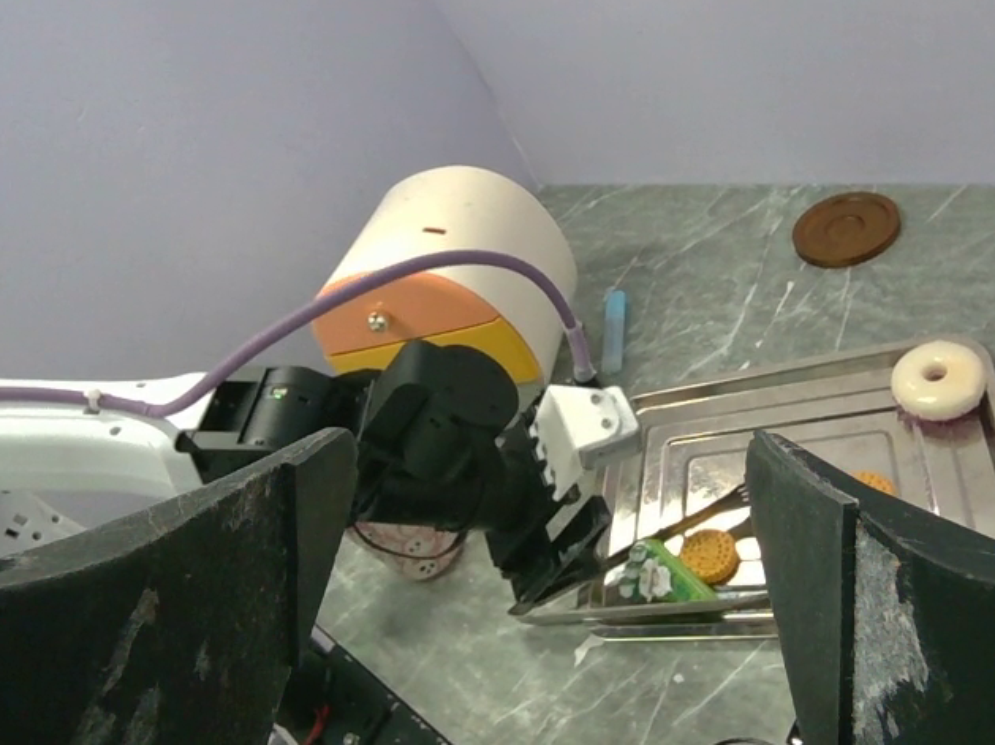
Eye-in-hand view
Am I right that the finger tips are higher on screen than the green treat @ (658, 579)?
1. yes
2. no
1.
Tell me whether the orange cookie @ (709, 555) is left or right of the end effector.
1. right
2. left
1.
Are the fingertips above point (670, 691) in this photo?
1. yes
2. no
1.
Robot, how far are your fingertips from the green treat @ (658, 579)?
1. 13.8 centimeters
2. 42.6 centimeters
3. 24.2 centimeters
2.
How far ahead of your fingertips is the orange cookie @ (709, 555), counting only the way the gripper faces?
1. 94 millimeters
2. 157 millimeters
2.
